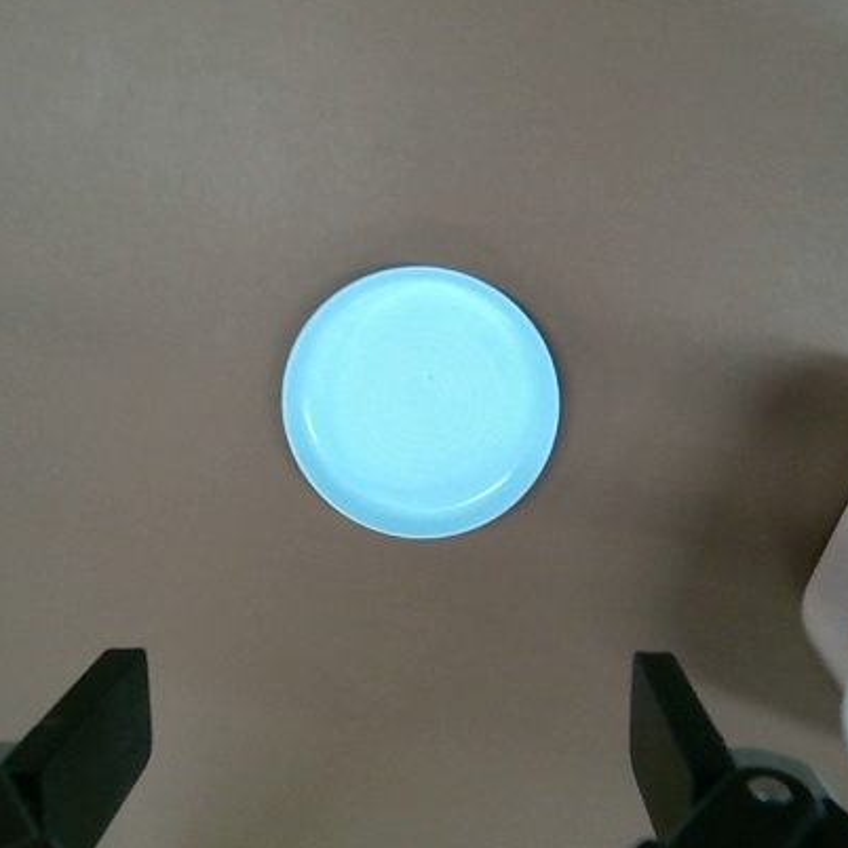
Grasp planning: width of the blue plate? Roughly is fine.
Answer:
That'd be about 7 inches.
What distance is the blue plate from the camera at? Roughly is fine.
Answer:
The depth is 22 inches.
